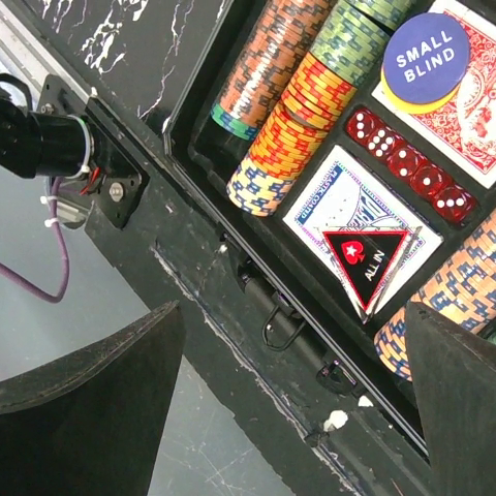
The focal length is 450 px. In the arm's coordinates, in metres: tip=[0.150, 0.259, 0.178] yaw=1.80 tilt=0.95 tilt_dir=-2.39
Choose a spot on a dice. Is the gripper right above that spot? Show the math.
Dice: at (405, 160)
Spot straight below the gripper: (425, 267)
Offset right in the picture: about -0.014 m
Offset up in the picture: about 0.064 m
Picture right, in the arm's axes = (cos(yaw), sin(yaw)) = (cos(1.80), sin(1.80)) = (-0.227, 0.974)
Picture up, in the arm's axes = (-sin(yaw), cos(yaw)) = (-0.974, -0.227)
Move = offset right * picture right + offset up * picture up = -0.014 * (-0.227, 0.974) + 0.064 * (-0.974, -0.227) = (-0.059, -0.028) m
Goal = tip + move = (0.150, 0.259) + (-0.059, -0.028) = (0.091, 0.231) m
Length of the move = sqrt((-0.059)^2 + (-0.028)^2) = 0.065 m
Lined up (within 0.02 m)? 0.065 >= 0.02, so no
